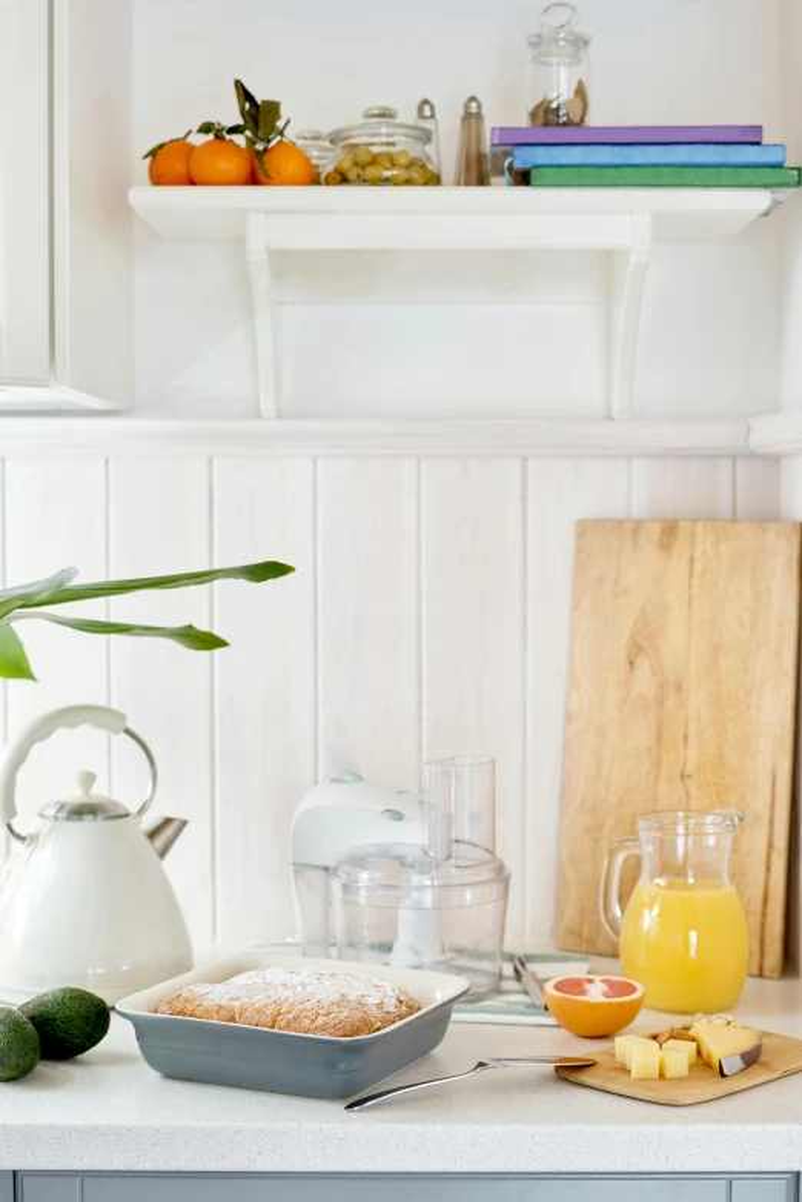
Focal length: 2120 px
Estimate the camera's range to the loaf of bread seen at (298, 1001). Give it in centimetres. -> Around 181.8 centimetres
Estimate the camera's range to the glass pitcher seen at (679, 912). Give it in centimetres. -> Around 202.9 centimetres
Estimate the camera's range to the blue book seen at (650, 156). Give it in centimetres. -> Around 206.1 centimetres
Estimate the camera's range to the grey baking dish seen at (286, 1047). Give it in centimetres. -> Around 177.7 centimetres
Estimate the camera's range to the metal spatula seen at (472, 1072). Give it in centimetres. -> Around 180.4 centimetres
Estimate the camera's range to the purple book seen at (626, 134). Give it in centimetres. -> Around 205.9 centimetres
